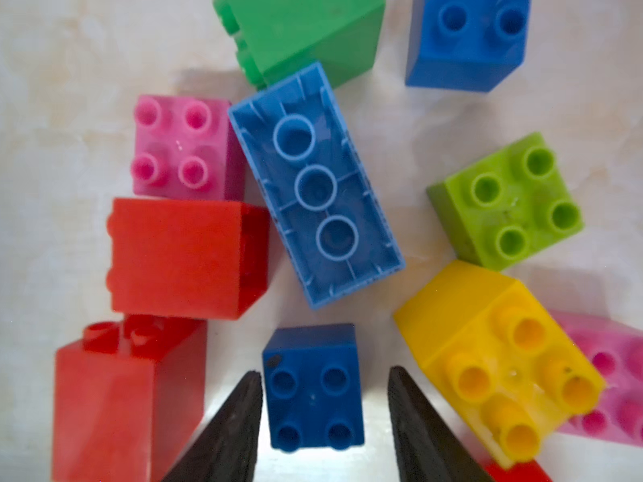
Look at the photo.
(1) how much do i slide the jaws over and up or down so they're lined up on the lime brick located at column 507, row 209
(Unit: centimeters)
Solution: right 5.6, up 5.6
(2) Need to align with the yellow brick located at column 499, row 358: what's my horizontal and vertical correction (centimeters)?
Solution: right 4.2, up 3.2
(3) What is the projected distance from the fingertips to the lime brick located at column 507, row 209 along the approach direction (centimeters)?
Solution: 1.5
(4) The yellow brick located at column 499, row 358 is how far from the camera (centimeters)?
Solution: 6.6
